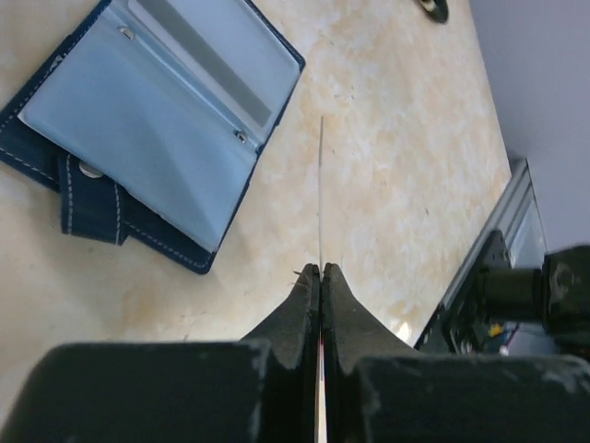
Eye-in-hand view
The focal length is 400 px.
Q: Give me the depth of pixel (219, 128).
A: About 20.8 cm
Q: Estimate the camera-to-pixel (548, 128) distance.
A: About 60.5 cm
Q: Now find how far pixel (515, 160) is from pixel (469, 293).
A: About 34.7 cm
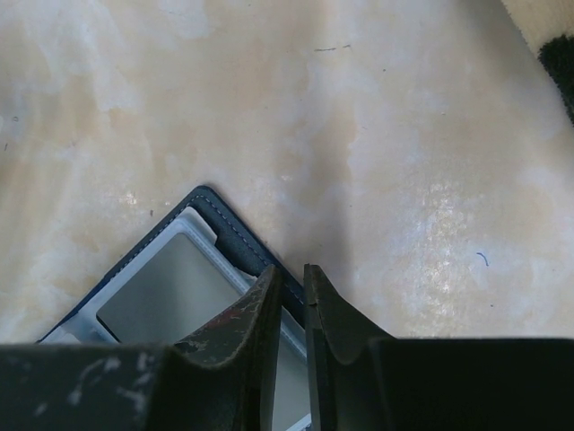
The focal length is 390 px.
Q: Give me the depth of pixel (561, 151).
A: About 13.3 cm
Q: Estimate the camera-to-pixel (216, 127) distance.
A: About 14.9 cm
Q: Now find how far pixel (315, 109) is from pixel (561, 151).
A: About 8.9 cm
